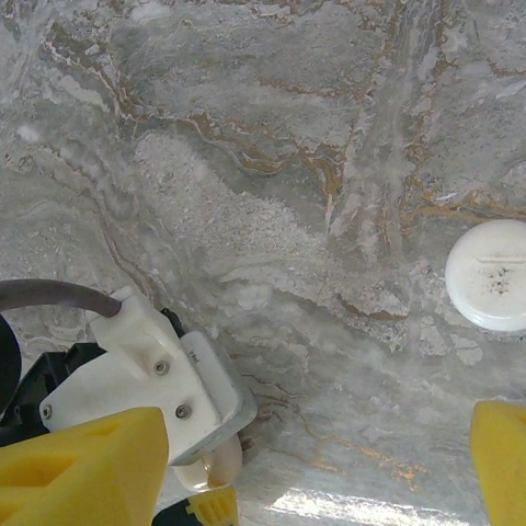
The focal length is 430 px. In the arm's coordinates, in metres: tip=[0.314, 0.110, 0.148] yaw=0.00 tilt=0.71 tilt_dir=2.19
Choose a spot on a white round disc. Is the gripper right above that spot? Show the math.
White round disc: at (505, 267)
Spot straight below the gripper: (437, 360)
Offset right in the image ≈ 0.035 m
Offset up in the image ≈ 0.042 m
Image right, in the arm's axes = (cos(yaw), sin(yaw)) = (cos(0.00), sin(0.00)) = (1.000, 0.000)
Image up, in the arm's axes = (-sin(yaw), cos(yaw)) = (0.000, 1.000)
Move = offset right · image right + offset up · image up = 0.035 · (1.000, 0.000) + 0.042 · (0.000, 1.000) = (0.035, 0.042) m
Target = tip + move = (0.314, 0.110) + (0.035, 0.042) = (0.349, 0.152) m
Length of the move = √(0.035² + 0.042²) = 0.055 m
Lined up (within 0.02 m)? 0.055 ≥ 0.02, so no
